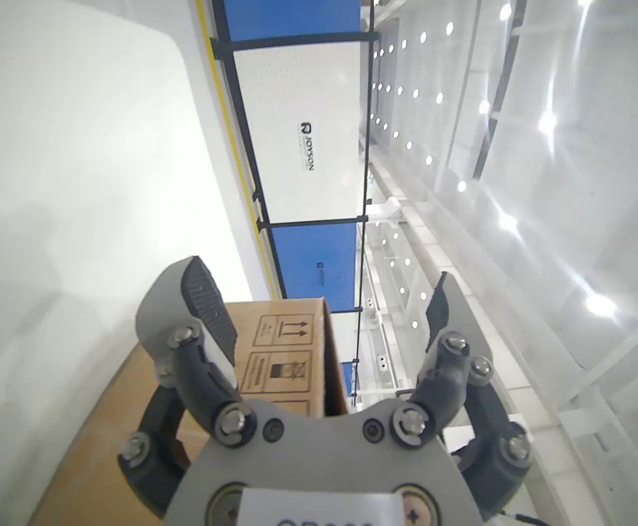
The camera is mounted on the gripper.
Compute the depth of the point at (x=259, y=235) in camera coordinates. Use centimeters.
Approximately 253.8 centimeters
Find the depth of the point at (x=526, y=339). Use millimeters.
Approximately 7212 millimeters
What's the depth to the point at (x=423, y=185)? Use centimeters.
Approximately 1189.3 centimeters
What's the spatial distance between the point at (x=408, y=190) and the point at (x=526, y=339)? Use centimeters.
Approximately 821.6 centimeters
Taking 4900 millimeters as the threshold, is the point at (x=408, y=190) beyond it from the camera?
Yep
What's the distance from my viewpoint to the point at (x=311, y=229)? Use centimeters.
Approximately 254.9 centimeters
